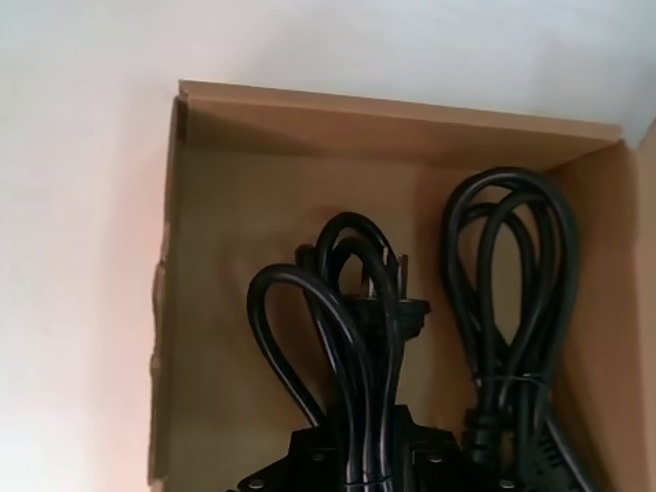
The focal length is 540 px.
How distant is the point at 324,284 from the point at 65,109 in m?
0.13

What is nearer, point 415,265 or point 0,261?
point 0,261

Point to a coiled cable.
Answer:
[345,330]

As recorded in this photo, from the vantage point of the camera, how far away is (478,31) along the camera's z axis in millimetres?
268

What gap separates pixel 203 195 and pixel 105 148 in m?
0.04

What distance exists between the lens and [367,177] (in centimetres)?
23.8

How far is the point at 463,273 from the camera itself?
0.23m

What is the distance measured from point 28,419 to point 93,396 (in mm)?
24

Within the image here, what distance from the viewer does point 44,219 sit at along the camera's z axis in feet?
0.70

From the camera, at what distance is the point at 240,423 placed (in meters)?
0.22

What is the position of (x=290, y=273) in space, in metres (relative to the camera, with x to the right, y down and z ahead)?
(-0.012, 0.009, 0.180)

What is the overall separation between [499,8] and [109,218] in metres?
0.21

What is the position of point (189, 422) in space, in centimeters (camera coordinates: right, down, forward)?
(-5.4, 6.9, 21.4)

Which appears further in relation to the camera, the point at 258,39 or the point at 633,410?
the point at 258,39

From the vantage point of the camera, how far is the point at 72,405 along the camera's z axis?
8.20 inches

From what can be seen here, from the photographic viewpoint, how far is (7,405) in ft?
0.67

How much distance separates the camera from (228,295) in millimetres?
222
